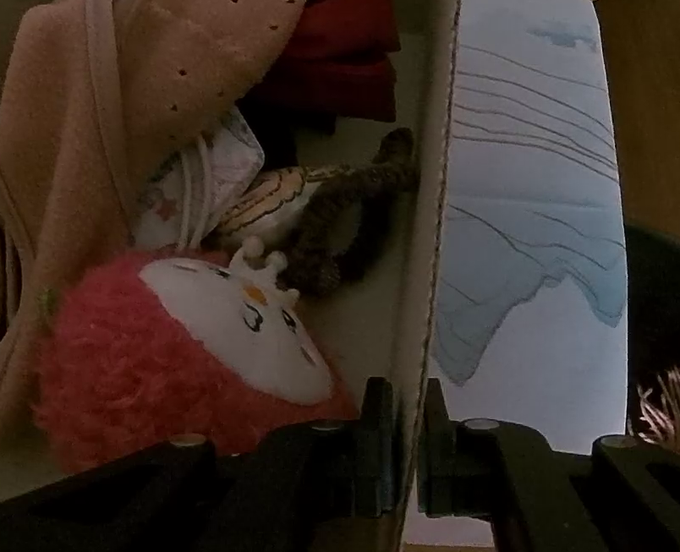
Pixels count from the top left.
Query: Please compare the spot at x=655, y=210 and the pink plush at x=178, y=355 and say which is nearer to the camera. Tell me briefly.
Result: The pink plush at x=178, y=355, by the look of it.
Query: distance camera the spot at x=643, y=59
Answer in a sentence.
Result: That's 1244 mm.
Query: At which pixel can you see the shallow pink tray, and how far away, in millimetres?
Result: I don't see the shallow pink tray anywhere in the frame.
